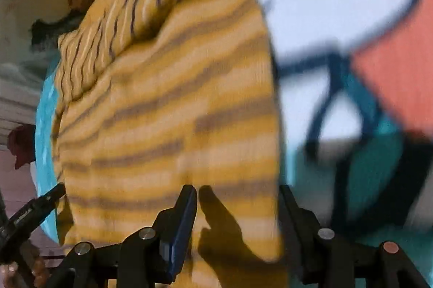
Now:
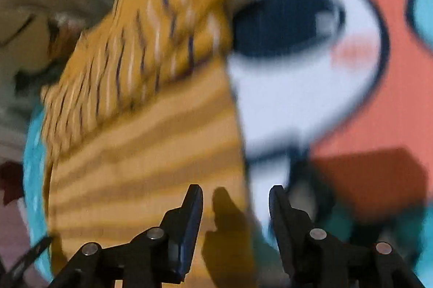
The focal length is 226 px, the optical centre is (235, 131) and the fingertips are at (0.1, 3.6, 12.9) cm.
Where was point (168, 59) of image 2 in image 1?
out of view
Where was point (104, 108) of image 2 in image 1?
[119, 40]
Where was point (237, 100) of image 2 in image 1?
[269, 15]
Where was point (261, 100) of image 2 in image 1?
[296, 13]
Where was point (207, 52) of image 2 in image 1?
out of view
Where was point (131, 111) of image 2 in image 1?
[146, 38]
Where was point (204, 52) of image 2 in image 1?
out of view
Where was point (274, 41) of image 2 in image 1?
out of view
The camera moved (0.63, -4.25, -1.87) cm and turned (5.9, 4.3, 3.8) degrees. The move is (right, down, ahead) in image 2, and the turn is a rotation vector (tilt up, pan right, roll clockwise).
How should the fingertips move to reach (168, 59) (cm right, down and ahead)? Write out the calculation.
Match in image 1: out of view, so can't triangulate
Estimated depth ≈ 18.5 cm
Right of the camera ≈ -5.9 cm
Down from the camera ≈ -6.4 cm
Offset = (right, down, depth) − fingertips = (-5.9, -6.4, 18.5) − (0.1, 3.6, 12.9) = (-6.0, -10.0, 5.6) cm
Between the fingers? no
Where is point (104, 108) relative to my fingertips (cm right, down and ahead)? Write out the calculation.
Match in image 1: (119, 40)
Lens distortion: too large to triangulate
Estimated depth ≈ 22.0 cm
Right of the camera ≈ -14.6 cm
Down from the camera ≈ -2.6 cm
Offset = (right, down, depth) − fingertips = (-14.6, -2.6, 22.0) − (0.1, 3.6, 12.9) = (-14.7, -6.2, 9.1) cm
Between the fingers? no
